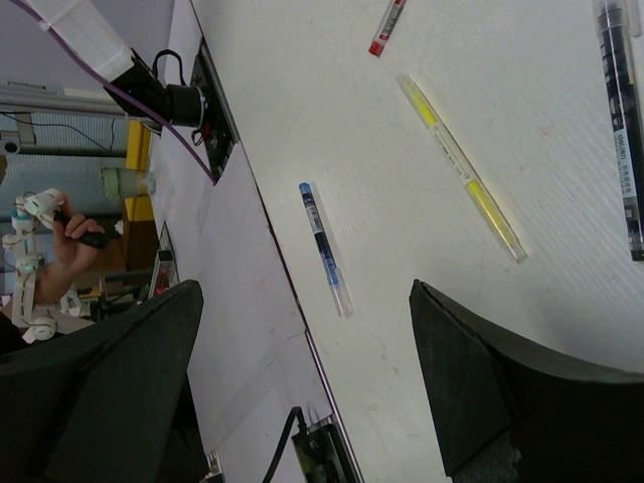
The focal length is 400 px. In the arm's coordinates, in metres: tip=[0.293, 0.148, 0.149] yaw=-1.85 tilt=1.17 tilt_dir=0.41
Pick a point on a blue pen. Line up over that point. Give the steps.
Blue pen: pixel (324, 249)
Going straight down, the gripper lands at: (511, 264)
Offset right in the image: about -0.190 m
Offset up in the image: about -0.009 m, after correcting for the viewing angle (in raw pixels, the point is above the landing spot)
Image right, in the arm's axes = (cos(yaw), sin(yaw)) = (cos(-1.85), sin(-1.85)) = (-0.276, -0.961)
Image up, in the arm's axes = (-sin(yaw), cos(yaw)) = (0.961, -0.276)
Move = offset right * image right + offset up * image up = -0.190 * (-0.276, -0.961) + (-0.009) * (0.961, -0.276) = (0.044, 0.185) m
New position = tip + move = (0.293, 0.148) + (0.044, 0.185) = (0.337, 0.333) m
Length of the move = sqrt(0.044^2 + 0.185^2) = 0.190 m
Lined up before the move (within 0.02 m)? 0.190 >= 0.02, so no
